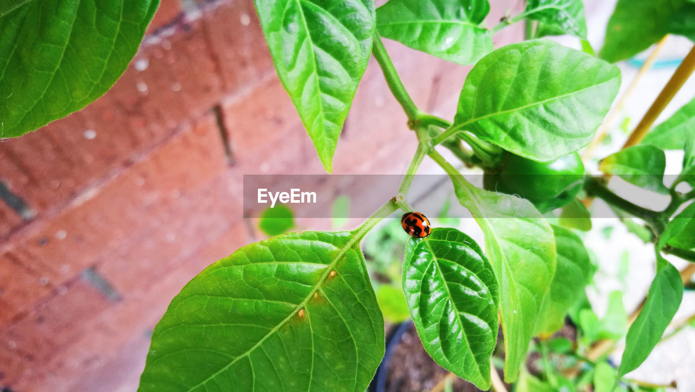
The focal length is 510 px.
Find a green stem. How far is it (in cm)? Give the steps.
Location: (394, 79)
Endpoints: (374, 34), (415, 120)
Span in pixels = √((415 − 374)² + (120 − 34)²) = 95 px
Actual span ≈ 2.0 cm
Depth = focal length × actual span ÷ span in pixels = 510 × 2.0 ÷ 95 = 10.7 cm
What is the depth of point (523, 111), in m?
0.099
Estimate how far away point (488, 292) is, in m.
0.095
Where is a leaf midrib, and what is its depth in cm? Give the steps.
Location: (291, 313)
Endpoints: (187, 391), (357, 239)
Span in pixels = √((357 − 187)² + (391 − 239)²) = 228 px
Actual span ≈ 4.4 cm
Depth = focal length × actual span ÷ span in pixels = 510 × 4.4 ÷ 228 = 9.8 cm
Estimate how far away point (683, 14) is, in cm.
13.3
